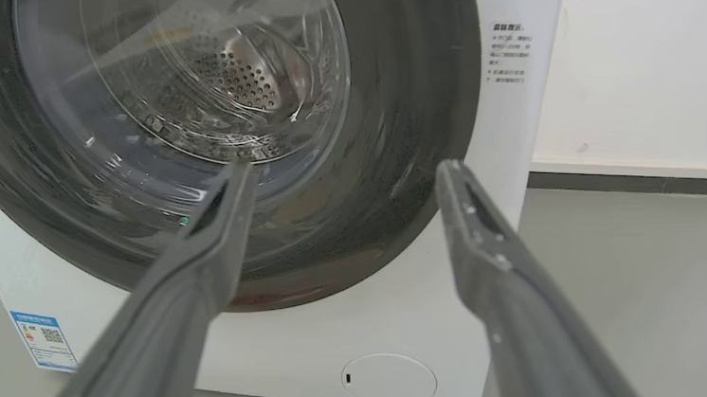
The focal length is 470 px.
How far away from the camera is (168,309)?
0.083m

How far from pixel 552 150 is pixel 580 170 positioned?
79mm

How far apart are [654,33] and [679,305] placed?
50.8 cm

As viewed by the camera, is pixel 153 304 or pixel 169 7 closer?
pixel 153 304

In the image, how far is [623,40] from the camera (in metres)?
0.912

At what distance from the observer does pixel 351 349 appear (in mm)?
584

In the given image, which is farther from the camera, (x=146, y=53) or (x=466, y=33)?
(x=146, y=53)

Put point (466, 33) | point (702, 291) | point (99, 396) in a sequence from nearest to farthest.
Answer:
point (99, 396)
point (466, 33)
point (702, 291)

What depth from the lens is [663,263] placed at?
2.910 feet

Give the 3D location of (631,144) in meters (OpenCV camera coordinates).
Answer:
(0.609, -0.119, 1.034)

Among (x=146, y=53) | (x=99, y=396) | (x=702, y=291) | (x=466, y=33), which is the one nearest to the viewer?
(x=99, y=396)

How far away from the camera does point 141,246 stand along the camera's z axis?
0.500m

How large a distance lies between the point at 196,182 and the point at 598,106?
87.0cm

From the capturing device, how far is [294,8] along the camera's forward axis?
0.388 meters

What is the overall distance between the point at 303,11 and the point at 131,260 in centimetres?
32.1

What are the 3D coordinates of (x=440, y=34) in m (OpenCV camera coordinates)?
(0.061, -0.115, 0.321)

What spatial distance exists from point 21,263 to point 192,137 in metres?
0.293

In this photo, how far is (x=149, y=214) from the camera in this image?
49.3 cm

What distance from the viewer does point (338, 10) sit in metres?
0.342

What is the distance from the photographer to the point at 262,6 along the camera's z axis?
1.301 feet

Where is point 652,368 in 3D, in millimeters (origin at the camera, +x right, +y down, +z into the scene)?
(432, 244, 710)

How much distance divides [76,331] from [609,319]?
80.0 centimetres
